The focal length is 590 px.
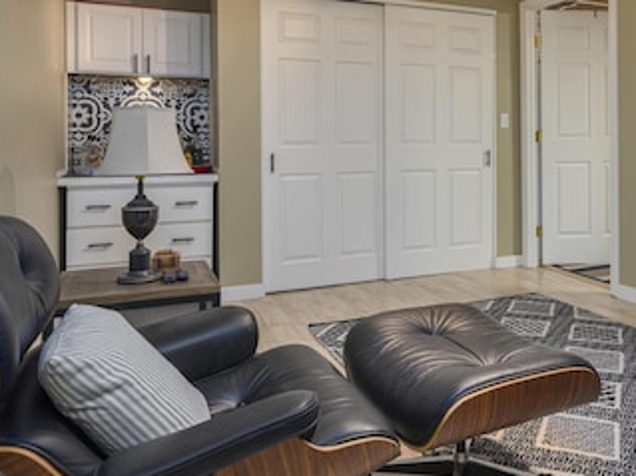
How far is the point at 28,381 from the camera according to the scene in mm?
1370

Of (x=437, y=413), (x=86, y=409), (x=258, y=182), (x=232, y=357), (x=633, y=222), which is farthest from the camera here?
(x=258, y=182)

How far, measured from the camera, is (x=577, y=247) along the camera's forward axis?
4.96 m

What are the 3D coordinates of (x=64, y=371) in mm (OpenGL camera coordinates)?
(-439, -232, -1214)

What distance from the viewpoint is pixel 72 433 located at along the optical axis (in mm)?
1293

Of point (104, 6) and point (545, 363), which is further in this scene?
point (104, 6)

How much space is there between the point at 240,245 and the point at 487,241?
2.06 metres

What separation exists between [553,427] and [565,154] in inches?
126

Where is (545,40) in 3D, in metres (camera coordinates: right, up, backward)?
(1.95, 1.69, -4.67)

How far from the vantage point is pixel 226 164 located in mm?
4303

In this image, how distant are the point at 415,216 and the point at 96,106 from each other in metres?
2.57

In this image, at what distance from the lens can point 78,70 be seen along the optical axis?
4.46 metres

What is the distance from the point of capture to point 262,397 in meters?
1.77

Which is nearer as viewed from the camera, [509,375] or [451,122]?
[509,375]

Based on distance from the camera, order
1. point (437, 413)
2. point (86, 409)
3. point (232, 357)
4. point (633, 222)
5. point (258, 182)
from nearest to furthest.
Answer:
point (86, 409)
point (437, 413)
point (232, 357)
point (633, 222)
point (258, 182)

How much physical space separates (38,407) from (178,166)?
1.42 metres

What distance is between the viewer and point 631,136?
11.9ft

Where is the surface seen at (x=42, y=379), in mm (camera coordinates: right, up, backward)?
(-479, -246, -1224)

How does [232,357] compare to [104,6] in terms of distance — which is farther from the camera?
[104,6]

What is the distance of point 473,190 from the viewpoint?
16.0 feet

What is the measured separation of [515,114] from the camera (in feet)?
15.9

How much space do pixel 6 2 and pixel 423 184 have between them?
3063 millimetres

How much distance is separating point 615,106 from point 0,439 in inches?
151
